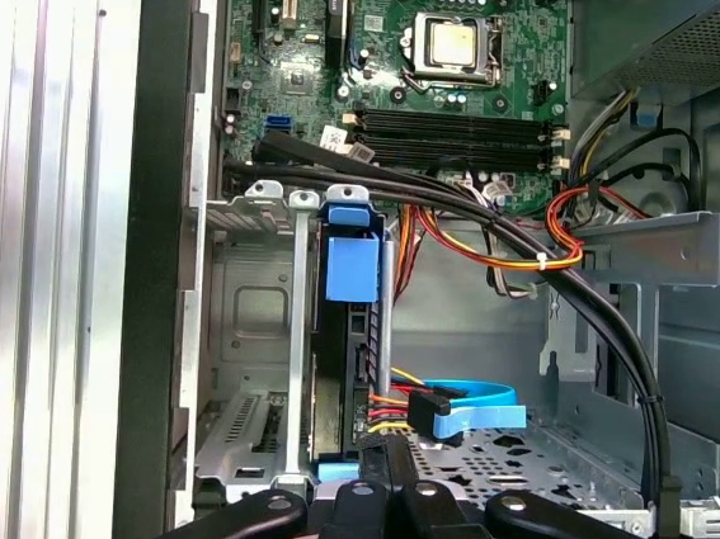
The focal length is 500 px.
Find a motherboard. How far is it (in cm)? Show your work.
Position in the image: (414, 53)
Opposite edges: (228, 70), (566, 80)
Span in the image = √((566 − 228)² + (80 − 70)²) = 338 px
True span ≈ 24.3 cm
Depth = focal length × true span ÷ span in the image = 500 × 24.3 ÷ 338 = 35.9 cm
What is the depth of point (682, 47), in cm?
29.1
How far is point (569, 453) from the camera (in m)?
0.28
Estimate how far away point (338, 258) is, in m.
0.21
